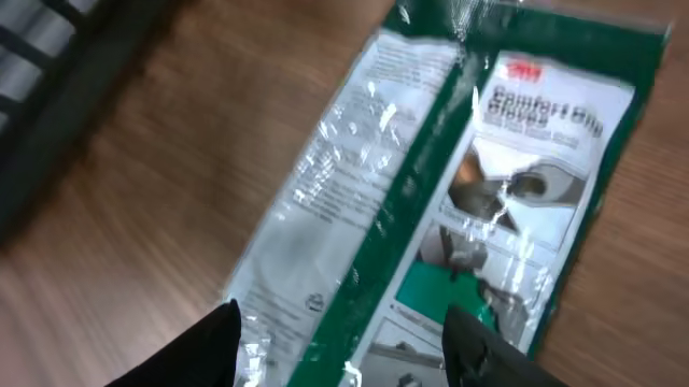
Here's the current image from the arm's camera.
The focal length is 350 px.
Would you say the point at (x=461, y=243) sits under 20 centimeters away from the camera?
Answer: yes
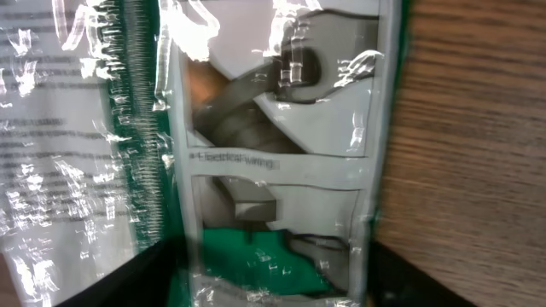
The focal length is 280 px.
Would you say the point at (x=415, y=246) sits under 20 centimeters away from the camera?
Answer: yes
